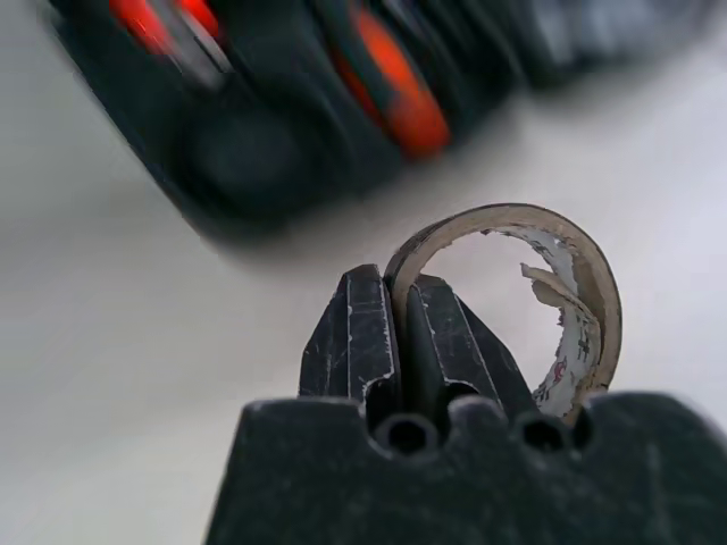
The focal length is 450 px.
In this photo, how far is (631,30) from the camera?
0.190 meters

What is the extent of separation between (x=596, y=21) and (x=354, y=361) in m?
0.199

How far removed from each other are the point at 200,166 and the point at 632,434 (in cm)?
13.6

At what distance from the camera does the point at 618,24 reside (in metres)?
0.190

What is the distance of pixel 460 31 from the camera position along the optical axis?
0.177m

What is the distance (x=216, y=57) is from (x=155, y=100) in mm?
29

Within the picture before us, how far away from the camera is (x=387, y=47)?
169mm

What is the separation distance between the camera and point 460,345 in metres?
0.071

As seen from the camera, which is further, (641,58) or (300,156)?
(641,58)

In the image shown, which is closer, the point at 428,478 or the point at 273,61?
the point at 428,478

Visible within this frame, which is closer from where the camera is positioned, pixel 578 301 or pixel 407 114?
pixel 578 301

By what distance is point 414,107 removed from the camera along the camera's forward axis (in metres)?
0.166

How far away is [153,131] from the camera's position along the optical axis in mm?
143

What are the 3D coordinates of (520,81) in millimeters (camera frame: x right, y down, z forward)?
(62, -74, 174)

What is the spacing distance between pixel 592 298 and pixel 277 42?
5.46 inches

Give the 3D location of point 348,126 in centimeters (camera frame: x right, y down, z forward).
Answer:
(-0.5, -5.0, 15.7)

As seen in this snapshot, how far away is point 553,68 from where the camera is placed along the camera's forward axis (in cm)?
18.0

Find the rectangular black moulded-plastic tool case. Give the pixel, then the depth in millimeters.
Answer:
(342, 101), 161 millimeters
